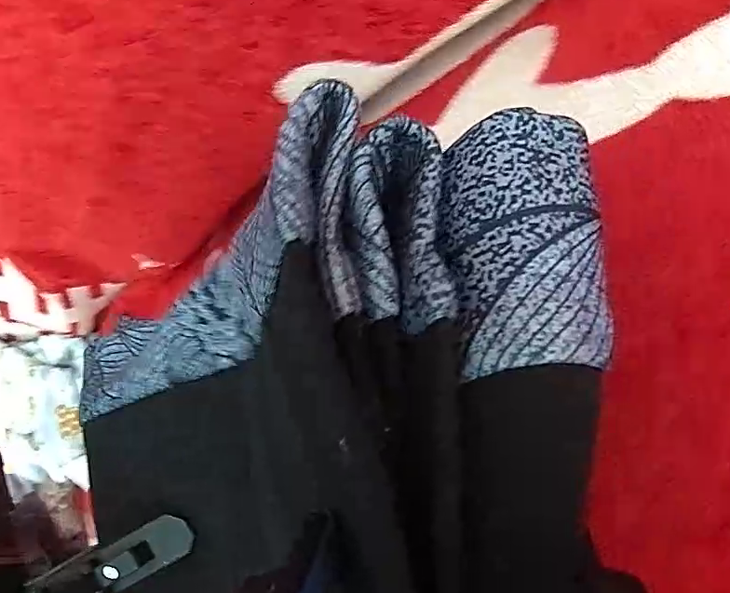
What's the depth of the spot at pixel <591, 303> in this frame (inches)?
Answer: 4.0 in.
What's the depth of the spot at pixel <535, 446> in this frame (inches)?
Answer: 3.9 in.
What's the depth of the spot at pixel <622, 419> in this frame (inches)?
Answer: 5.8 in.
